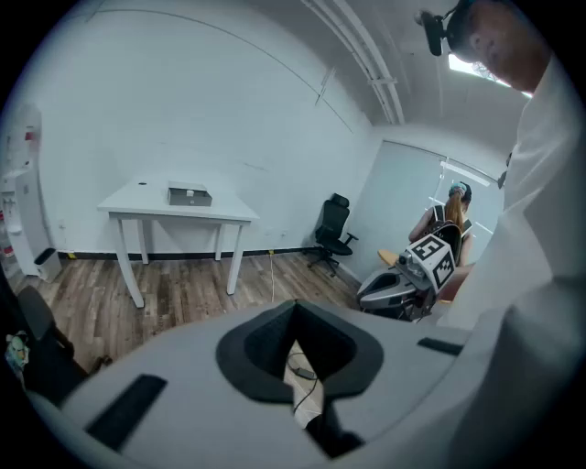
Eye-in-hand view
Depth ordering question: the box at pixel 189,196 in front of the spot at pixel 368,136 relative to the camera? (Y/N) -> Y.
